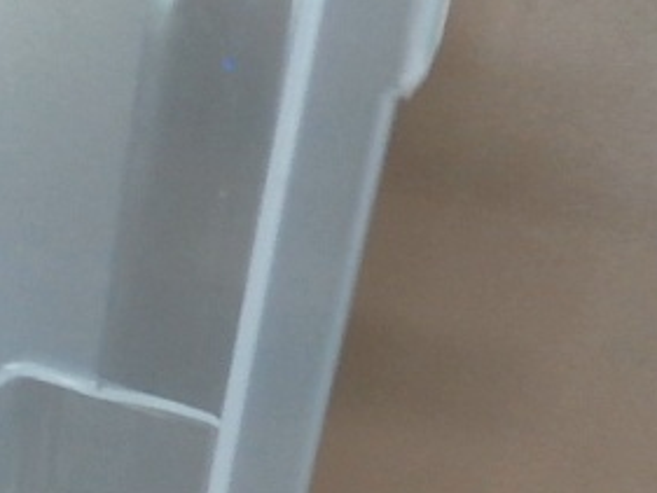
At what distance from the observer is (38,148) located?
31.5 centimetres

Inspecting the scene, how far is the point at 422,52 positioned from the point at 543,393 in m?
0.17

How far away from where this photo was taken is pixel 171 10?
0.30 m

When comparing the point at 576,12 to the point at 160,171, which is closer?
the point at 576,12

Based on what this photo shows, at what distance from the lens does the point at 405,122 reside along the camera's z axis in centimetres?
29.7

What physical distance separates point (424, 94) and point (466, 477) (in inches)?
5.21

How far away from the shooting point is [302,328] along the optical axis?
16.7 centimetres

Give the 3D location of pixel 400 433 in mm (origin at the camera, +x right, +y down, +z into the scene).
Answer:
(26, 67, 317)

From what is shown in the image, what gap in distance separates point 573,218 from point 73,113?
16.8 cm

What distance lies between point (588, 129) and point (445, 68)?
0.158 ft

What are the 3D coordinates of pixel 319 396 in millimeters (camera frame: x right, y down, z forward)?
(-2, 28, 170)

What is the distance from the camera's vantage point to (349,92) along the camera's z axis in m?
0.16

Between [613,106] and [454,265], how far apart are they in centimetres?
7.0

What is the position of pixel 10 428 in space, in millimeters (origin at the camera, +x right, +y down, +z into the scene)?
(-109, 63, 309)

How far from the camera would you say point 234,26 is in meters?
0.30

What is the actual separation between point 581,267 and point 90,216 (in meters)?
0.17

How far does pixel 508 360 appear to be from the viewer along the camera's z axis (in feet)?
0.99

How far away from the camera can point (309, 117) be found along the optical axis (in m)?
0.16

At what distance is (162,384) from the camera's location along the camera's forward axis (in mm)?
315

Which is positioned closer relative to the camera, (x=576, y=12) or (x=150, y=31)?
(x=576, y=12)
